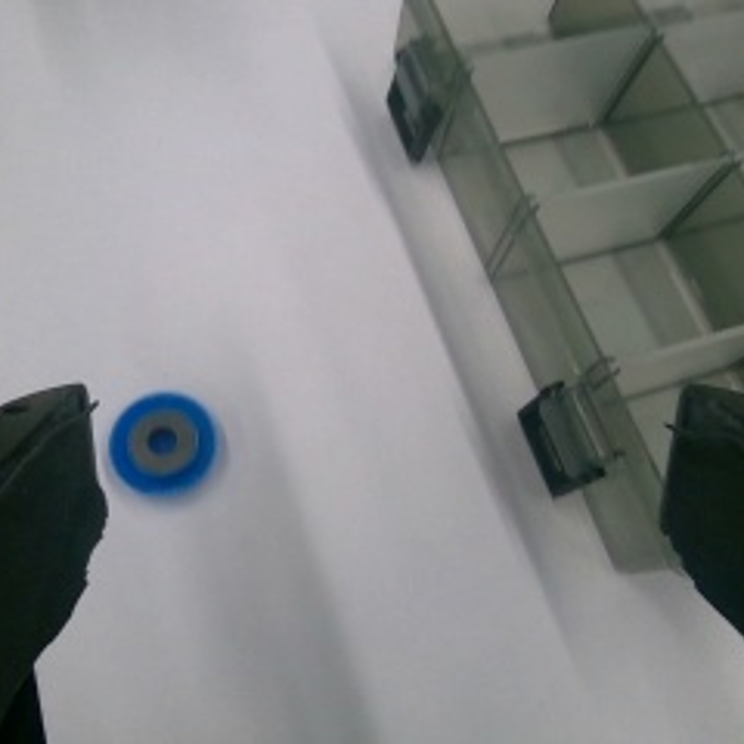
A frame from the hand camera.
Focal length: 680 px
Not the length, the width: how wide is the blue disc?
approx. 3 centimetres
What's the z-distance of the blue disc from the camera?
approx. 19 centimetres
